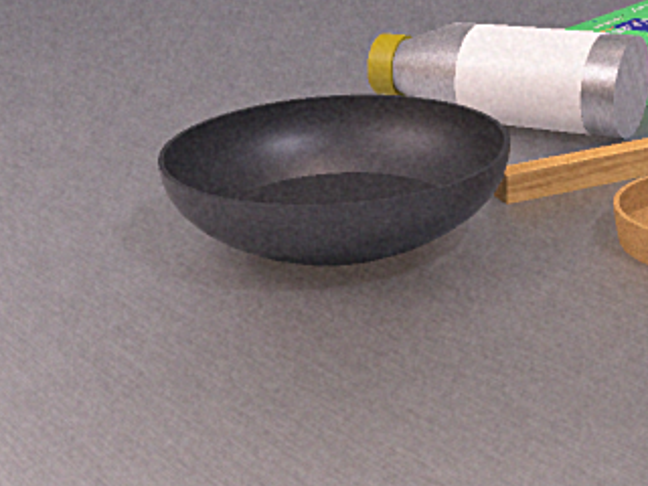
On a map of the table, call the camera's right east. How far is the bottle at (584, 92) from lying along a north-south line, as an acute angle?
56°.
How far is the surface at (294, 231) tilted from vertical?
20°.
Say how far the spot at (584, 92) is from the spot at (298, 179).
13.3 centimetres.
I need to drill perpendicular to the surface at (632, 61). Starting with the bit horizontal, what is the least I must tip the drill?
1°.
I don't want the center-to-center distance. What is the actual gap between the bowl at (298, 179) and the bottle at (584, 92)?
6.4 centimetres.
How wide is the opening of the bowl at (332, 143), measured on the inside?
12.8 centimetres.
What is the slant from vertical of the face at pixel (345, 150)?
46°.
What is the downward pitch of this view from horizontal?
22°.
